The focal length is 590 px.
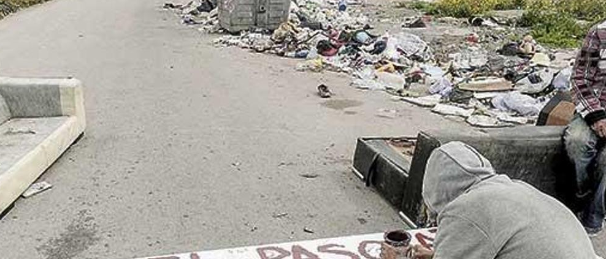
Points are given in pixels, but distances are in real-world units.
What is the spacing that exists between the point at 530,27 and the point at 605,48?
13.2 m

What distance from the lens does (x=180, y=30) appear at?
53.4ft

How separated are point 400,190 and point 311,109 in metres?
3.55

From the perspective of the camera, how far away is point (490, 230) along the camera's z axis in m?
1.96

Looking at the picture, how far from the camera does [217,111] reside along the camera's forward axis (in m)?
7.81

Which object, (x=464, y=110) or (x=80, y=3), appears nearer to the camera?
(x=464, y=110)

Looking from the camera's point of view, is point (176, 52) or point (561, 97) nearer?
point (561, 97)

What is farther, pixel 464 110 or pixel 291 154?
pixel 464 110

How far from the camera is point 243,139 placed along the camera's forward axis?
661 centimetres

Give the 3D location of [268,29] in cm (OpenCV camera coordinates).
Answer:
(-85, -249, 1476)

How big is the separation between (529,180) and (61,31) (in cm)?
1419

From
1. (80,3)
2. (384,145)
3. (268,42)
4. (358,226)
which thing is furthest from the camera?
(80,3)

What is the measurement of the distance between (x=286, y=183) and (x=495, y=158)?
1940 millimetres

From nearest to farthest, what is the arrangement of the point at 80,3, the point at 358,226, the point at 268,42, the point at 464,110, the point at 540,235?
the point at 540,235 < the point at 358,226 < the point at 464,110 < the point at 268,42 < the point at 80,3

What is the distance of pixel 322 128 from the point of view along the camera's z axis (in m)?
7.14

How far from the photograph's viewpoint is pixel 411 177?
441 cm

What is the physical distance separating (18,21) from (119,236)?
15782mm

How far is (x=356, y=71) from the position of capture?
10.5m

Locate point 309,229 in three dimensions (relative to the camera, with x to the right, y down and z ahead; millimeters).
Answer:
(48, 760, 4461)

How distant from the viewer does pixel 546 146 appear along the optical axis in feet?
14.1

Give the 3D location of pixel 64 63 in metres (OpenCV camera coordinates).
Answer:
(-4.44, -1.22, 11.04)

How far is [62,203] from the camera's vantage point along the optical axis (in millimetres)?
4755

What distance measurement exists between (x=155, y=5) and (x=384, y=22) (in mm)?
10547
